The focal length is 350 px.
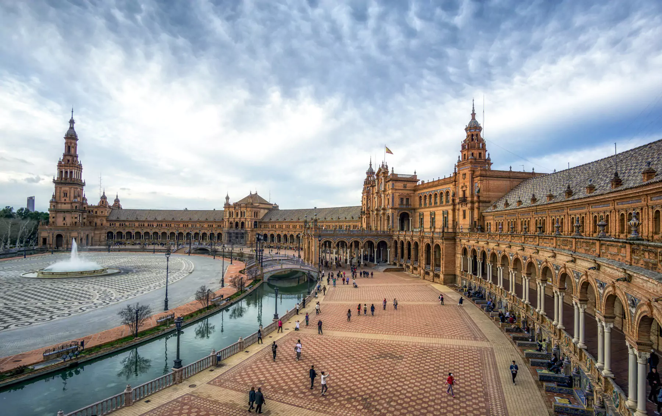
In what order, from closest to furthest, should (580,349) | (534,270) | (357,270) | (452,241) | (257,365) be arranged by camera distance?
(580,349), (257,365), (534,270), (452,241), (357,270)

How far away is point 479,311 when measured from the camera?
32.9m

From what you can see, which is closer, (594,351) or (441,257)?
(594,351)

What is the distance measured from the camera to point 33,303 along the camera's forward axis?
3644cm

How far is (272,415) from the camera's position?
1530 centimetres

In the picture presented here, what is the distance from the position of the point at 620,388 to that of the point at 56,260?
93311 millimetres

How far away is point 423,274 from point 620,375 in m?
36.6

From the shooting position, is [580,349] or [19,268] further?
[19,268]

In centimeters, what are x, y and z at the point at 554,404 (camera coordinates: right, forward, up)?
(953, 1494, -840)

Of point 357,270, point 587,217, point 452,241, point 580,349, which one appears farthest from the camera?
point 357,270

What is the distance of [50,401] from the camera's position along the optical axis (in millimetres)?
19141

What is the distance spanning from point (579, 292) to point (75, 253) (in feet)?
258

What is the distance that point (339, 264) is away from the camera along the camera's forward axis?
63.9 m

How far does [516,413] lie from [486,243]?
23.0 metres

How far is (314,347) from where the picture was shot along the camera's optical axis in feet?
78.0

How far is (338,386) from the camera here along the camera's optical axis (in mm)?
18031

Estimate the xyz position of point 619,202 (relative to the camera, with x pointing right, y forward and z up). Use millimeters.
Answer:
(18412, 22359, 364)

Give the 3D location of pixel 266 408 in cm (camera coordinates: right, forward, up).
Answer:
(-293, 1584, -908)

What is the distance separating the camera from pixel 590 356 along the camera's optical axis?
16297mm

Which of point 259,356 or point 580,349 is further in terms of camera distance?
point 259,356

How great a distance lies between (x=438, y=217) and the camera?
59.8m

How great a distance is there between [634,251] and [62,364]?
3026 cm

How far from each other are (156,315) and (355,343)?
65.7 feet
